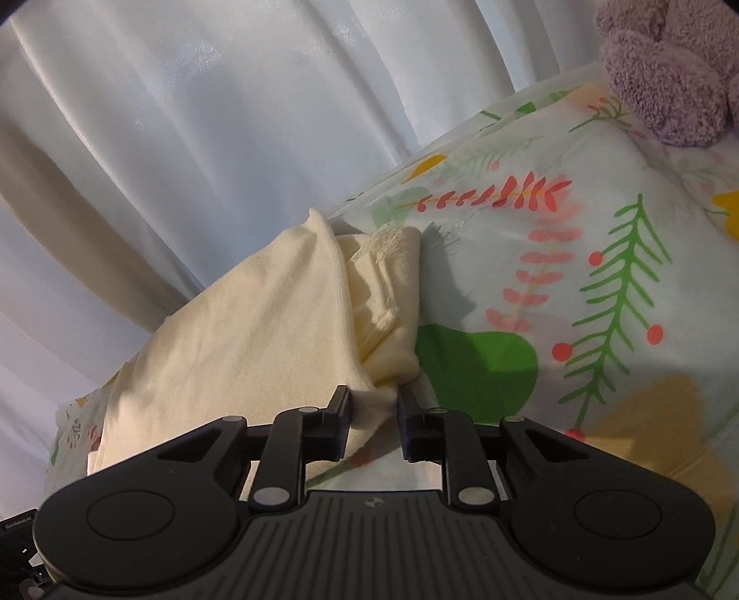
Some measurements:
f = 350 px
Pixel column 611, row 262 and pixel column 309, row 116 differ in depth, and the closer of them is pixel column 611, row 262.
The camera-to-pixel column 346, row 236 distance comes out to twelve inches.
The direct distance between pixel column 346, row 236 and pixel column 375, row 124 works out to seven inches.
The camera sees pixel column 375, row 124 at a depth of fifteen inches.
